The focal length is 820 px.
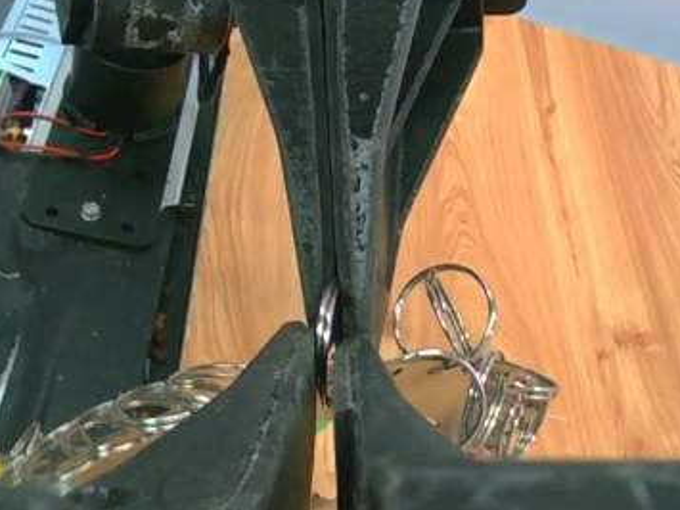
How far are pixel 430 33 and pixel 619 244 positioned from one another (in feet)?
1.51

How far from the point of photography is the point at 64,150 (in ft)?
1.53

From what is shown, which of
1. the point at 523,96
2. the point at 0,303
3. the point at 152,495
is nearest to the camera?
the point at 152,495

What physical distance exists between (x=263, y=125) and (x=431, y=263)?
0.467 ft

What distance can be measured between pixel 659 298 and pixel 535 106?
7.16 inches

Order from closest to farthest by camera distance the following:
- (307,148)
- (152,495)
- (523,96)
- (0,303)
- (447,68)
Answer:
(152,495) → (307,148) → (447,68) → (0,303) → (523,96)

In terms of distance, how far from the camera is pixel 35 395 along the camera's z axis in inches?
15.19

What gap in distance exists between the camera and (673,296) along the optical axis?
22.22 inches

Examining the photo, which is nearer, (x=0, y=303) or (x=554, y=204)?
(x=0, y=303)

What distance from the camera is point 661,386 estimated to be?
511 mm

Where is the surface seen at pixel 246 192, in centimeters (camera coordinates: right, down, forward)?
(-5.7, -3.8, 50.2)

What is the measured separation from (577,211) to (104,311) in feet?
1.11

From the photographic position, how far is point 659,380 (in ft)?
1.69

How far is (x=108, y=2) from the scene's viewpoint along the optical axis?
1.242 ft

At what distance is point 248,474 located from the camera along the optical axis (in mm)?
85

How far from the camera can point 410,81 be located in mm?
152

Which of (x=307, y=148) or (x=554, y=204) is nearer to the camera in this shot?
(x=307, y=148)

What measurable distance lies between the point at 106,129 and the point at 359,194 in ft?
1.21

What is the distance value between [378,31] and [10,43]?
1.461 ft

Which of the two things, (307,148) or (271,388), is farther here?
(307,148)

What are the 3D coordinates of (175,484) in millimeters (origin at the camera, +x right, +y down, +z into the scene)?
(-16, 22, 80)

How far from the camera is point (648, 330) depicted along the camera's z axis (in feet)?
1.76

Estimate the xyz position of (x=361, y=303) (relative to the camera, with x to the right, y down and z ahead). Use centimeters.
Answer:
(0.4, 0.9, 14.7)
